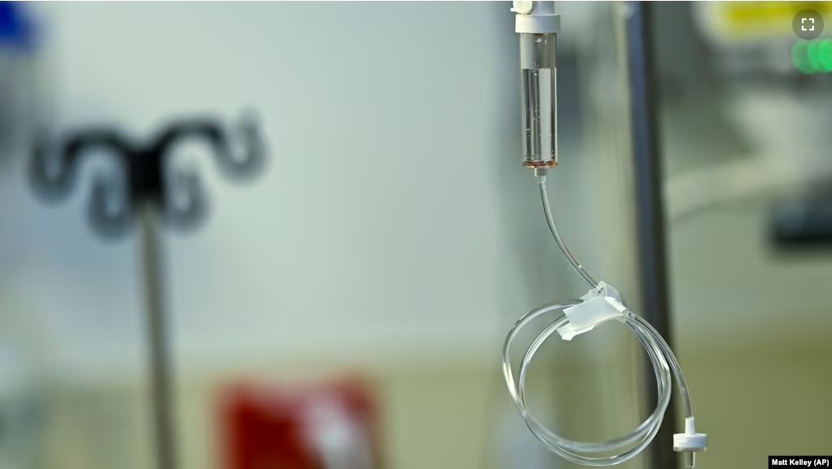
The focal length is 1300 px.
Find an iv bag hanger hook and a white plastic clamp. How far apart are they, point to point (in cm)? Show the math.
Iv bag hanger hook: pixel (145, 171), depth ≈ 121.3 cm
White plastic clamp: pixel (593, 312), depth ≈ 59.6 cm
Gap across the image ≈ 34.6 cm
Depth gap = 121.3 - 59.6 = 61.7 cm
Straight-line distance = sqrt(gap across the image^2 + depth gap^2) = sqrt(34.6^2 + 61.7^2) = 70.7 cm
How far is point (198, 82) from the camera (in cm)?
134.6
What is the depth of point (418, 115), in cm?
136.4
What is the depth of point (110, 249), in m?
1.359
